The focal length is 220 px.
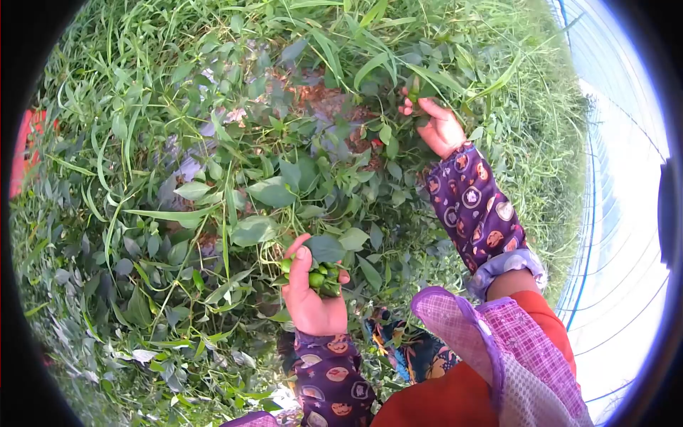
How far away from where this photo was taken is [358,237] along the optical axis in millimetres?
345

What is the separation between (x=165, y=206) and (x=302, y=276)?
0.493m

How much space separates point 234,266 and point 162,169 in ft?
1.106

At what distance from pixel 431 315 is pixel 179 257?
0.336 metres

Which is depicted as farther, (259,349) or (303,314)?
(259,349)

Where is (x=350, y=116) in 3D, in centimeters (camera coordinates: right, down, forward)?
(2.5, -32.2, 66.5)

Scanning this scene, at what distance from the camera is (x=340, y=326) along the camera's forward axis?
256 millimetres

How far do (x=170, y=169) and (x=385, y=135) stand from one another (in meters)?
0.553

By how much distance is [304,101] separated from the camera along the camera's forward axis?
59.3cm

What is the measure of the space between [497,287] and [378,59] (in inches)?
13.45

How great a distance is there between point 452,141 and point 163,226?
0.697m

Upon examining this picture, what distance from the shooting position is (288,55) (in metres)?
0.254

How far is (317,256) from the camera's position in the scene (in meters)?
0.258

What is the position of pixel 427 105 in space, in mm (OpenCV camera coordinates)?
(138, -179, 307)

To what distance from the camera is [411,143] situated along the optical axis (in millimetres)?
431

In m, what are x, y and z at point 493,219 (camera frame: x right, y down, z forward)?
(0.233, 0.007, 0.281)

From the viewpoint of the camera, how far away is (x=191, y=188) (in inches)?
10.62

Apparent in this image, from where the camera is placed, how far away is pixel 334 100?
2.019ft

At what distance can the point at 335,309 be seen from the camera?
267 millimetres
